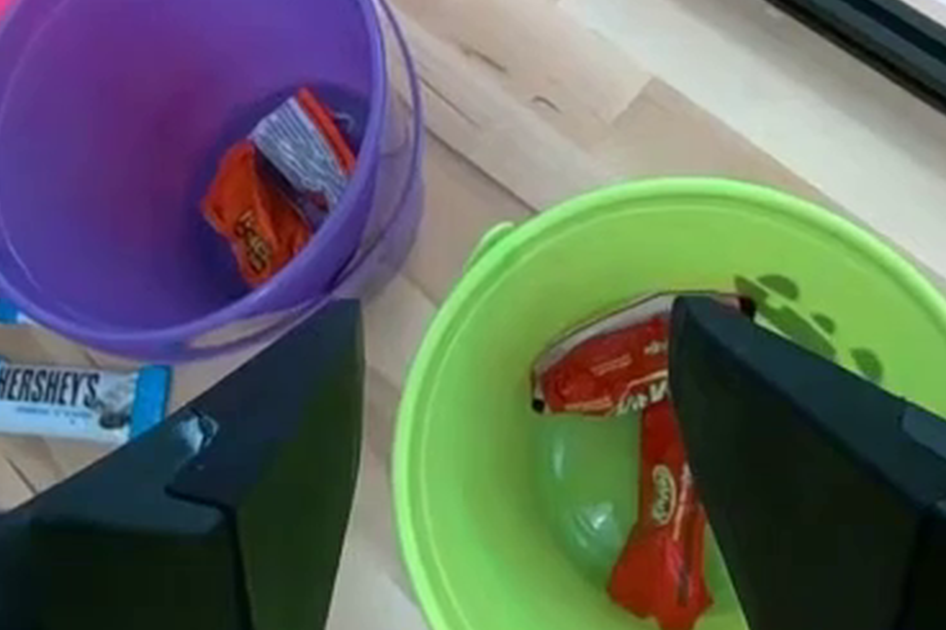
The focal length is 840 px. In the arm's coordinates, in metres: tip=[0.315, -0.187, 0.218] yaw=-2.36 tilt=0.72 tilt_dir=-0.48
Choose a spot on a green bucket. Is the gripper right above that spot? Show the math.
Green bucket: pixel (510, 477)
Spot straight below the gripper: (637, 436)
Offset right in the picture ≈ -0.043 m
Offset up in the picture ≈ -0.014 m
Picture right, in the arm's axes = (cos(yaw), sin(yaw)) = (cos(-2.36), sin(-2.36)) = (-0.710, -0.704)
Picture up, in the arm's axes = (-sin(yaw), cos(yaw)) = (0.704, -0.710)
Move = offset right · picture right + offset up · picture up = -0.043 · (-0.710, -0.704) + (-0.014) · (0.704, -0.710) = (0.021, 0.040) m
New position = tip + move = (0.315, -0.187) + (0.021, 0.040) = (0.336, -0.147) m
Distance to move = √(0.021² + 0.040²) = 0.045 m
Lined up (within 0.02 m)? 0.045 ≥ 0.02, so no
